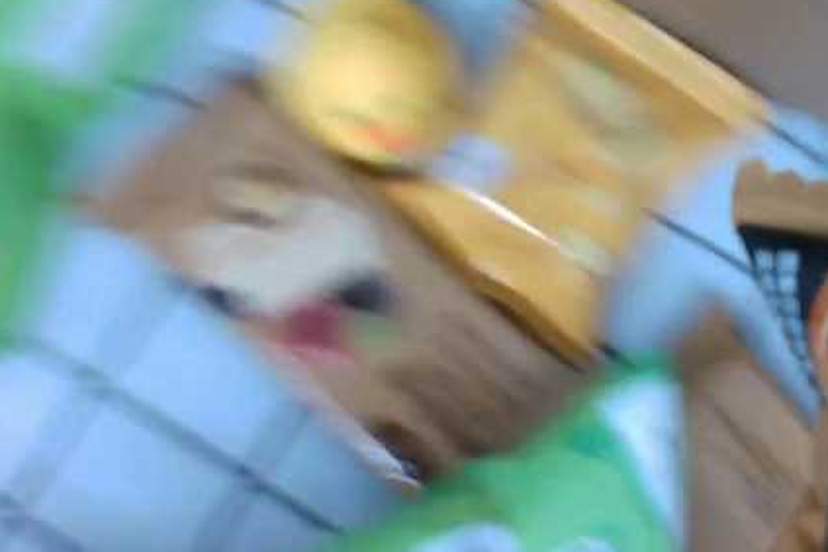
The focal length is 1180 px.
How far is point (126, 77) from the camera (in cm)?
33.0
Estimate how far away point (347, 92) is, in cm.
32.6
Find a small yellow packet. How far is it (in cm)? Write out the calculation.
Pixel: (601, 108)
Opposite edges: (476, 285), (658, 30)
Size in the image = sqrt((658 - 476)^2 + (285 - 30)^2) = 313 px
Actual size: about 8.8 cm
Distance = focal length * actual size / size in the image = 1180 * 8.8 / 313 = 33.2 cm
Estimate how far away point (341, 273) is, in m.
0.331
